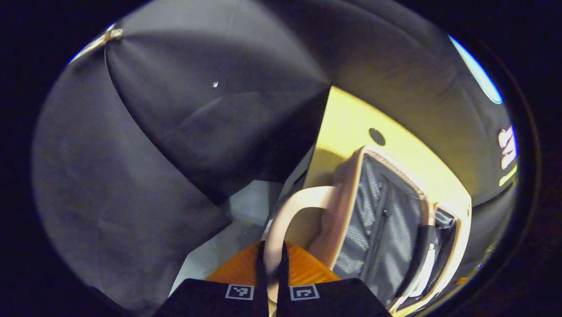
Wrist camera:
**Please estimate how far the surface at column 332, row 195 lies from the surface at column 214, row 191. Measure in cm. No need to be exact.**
61 cm

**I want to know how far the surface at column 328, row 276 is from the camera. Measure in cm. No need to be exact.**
7 cm

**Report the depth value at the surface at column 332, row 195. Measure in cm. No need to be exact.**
17 cm

